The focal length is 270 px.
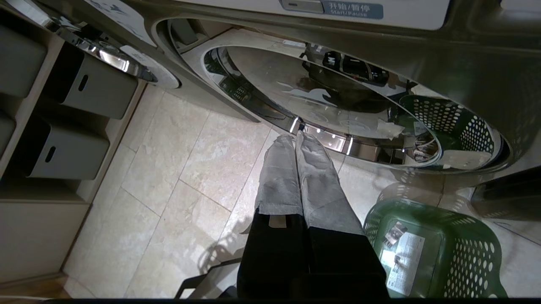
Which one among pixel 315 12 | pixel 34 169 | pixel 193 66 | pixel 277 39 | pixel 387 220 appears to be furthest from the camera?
pixel 34 169

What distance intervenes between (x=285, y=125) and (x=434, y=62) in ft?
1.685

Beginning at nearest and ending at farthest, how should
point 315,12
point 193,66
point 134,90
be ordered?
point 315,12 → point 193,66 → point 134,90

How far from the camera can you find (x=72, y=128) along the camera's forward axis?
1.347 meters

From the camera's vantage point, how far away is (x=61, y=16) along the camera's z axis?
2.230 ft

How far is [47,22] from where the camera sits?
0.839m

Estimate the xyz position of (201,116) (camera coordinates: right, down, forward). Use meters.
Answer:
(-0.336, -0.170, 1.340)

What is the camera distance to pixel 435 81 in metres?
0.195

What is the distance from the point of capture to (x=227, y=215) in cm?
117.5

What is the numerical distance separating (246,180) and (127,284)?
2.675 ft

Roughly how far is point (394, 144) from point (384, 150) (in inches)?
1.95

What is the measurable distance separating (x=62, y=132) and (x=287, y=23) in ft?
4.774

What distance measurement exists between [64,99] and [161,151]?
468mm

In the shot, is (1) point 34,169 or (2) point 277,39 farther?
(1) point 34,169

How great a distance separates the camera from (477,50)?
0.146 meters

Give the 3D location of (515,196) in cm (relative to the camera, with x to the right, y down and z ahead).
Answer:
(48.3, 9.0, 52.6)

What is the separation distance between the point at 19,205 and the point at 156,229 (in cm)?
60.3

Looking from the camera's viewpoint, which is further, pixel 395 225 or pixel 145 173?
pixel 145 173

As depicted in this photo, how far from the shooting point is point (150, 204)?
136.5cm

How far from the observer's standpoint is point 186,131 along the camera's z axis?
1361 millimetres

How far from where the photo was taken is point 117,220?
4.714 ft

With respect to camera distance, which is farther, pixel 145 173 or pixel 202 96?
pixel 145 173

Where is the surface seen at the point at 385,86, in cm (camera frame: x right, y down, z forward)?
(11.2, -6.3, 26.4)
